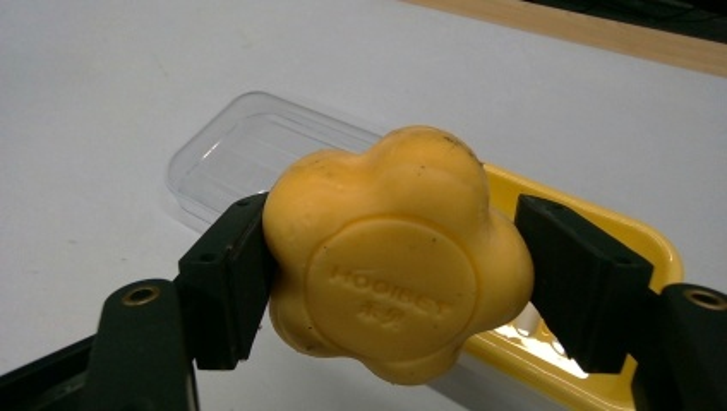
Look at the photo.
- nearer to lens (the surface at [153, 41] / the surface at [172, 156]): surface at [172, 156]
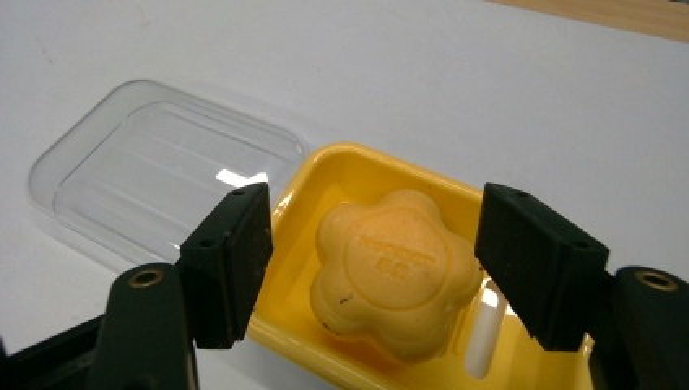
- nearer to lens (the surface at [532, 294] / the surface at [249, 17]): surface at [532, 294]
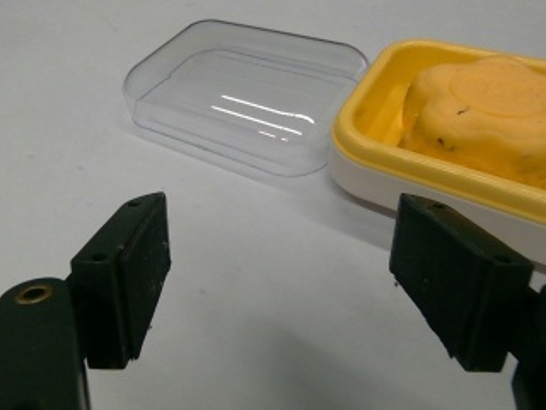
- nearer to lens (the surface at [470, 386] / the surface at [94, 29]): surface at [470, 386]
